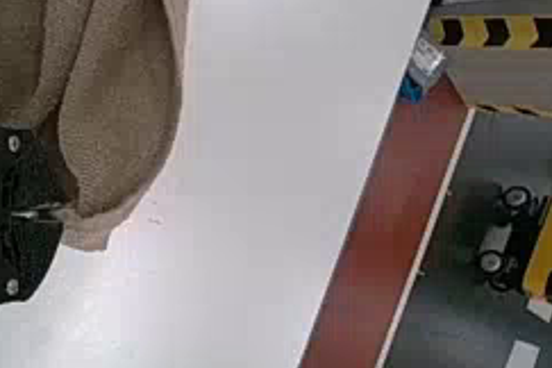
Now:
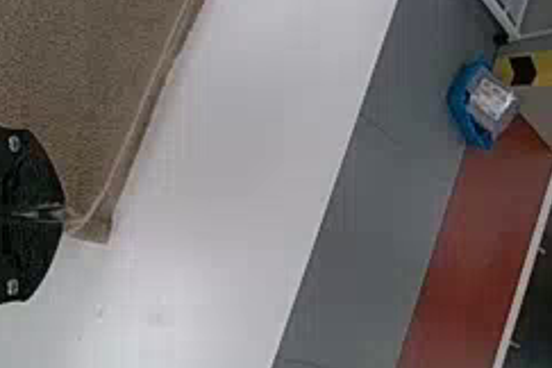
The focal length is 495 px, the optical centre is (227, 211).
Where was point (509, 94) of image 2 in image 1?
[440, 53]
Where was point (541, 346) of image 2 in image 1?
[440, 273]
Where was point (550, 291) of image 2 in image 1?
[452, 228]
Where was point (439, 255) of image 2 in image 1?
[370, 195]
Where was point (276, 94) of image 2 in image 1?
[355, 72]
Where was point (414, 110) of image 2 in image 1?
hidden
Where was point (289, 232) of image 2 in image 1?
[350, 175]
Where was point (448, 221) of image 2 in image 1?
[379, 165]
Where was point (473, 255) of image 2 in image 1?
[396, 196]
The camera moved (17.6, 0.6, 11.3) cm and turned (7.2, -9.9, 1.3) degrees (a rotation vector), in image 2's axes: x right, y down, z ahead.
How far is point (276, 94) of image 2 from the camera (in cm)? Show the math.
In image 1: (355, 72)
Lens distortion: small
Without the rotation = (355, 72) rotated by (-7.2, 9.9, -1.3) degrees = (444, 127)
Disparity in x = 444 − 276 = 168 px
Pixels from centre = 444 − 227 = 217 px
Depth = (focal length × move right − pixels from centre × move ahead) ÷ disparity = (495 × 17.6 − 217 × 11.3) ÷ 168 = (8712 − 2452.1) ÷ 168 = 6259.9 ÷ 168 = 37.3 cm
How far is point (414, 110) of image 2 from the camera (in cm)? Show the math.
In image 1: hidden, so can't triangulate
Depth by eye ≈ 178.4 cm
